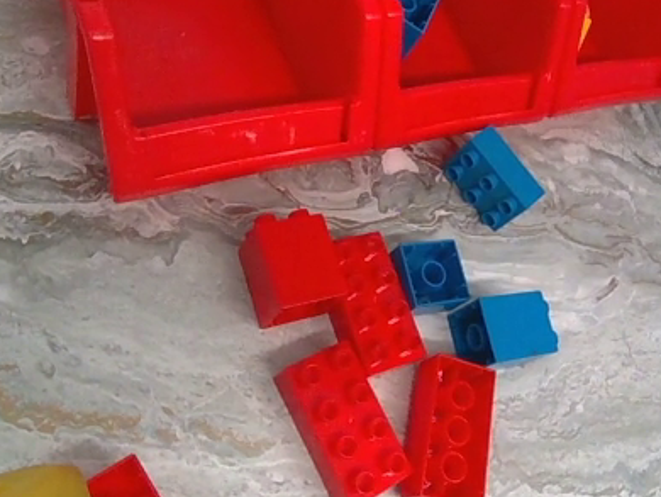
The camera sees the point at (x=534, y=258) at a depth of 36.9 centimetres.
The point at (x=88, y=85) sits 28.1 centimetres from the camera.
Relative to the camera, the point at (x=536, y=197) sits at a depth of 34.5 centimetres.
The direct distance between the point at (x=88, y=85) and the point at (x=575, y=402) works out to 27.9 centimetres.
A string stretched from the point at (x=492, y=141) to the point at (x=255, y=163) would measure 13.2 centimetres.
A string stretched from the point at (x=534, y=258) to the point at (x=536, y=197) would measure 4.2 centimetres.
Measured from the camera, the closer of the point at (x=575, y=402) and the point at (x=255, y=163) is the point at (x=255, y=163).
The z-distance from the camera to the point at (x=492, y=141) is 34.8 centimetres.
